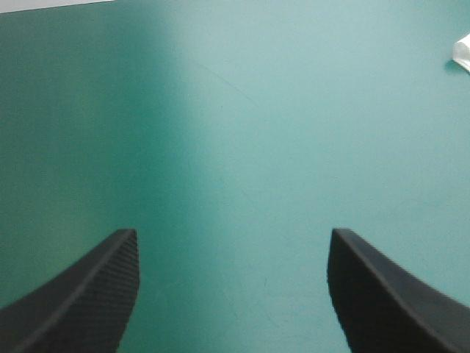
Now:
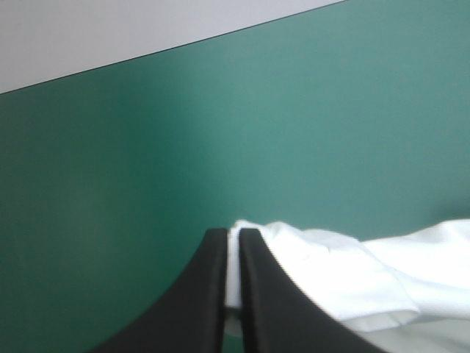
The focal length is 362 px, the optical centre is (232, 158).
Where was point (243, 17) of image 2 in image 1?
out of view
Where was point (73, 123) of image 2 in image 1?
[96, 25]
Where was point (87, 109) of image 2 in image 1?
[108, 19]
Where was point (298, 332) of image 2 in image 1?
on the gripper
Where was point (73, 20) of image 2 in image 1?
out of view
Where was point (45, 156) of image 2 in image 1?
[72, 41]
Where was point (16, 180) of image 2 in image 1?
[47, 51]
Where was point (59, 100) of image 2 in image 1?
[87, 13]
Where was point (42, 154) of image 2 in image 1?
[70, 40]
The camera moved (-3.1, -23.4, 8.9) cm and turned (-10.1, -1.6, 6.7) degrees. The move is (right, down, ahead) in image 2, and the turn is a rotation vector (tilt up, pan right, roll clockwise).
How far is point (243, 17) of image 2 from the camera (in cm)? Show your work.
Same point in image 1: out of view, so can't triangulate
Depth ≈ 49.1 cm
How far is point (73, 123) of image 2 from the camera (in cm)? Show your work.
Same point in image 1: (96, 25)
Lens distortion: small
Corrected for the turn = (96, 25) rotated by (10.1, 1.6, -6.7) degrees = (77, -33)
Shift in y = -33 - 123 = -156 px
Pixels from centre = -33 - 158 = -191 px
Depth = (focal length × move down - pixels from centre × move ahead) / shift = (362 × (-23.4) - (-191) × 8.9) / (-156) = (-8470.8 - (-1699.9)) / (-156) = -6770.9 / (-156) = 43.4 cm
